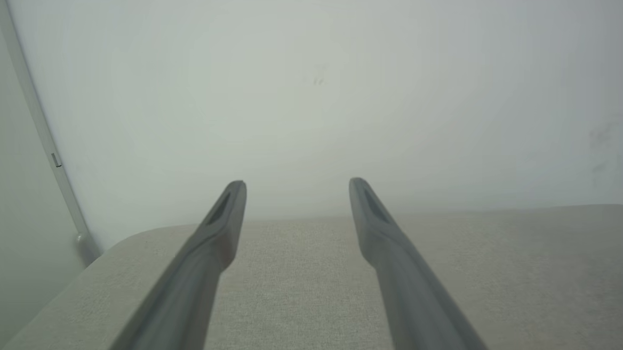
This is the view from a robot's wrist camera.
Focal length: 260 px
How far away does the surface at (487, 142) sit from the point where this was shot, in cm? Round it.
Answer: about 63 centimetres
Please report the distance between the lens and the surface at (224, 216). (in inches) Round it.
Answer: about 3 inches
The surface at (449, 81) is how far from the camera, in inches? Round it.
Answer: about 23 inches
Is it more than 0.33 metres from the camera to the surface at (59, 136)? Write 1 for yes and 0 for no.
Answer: 1
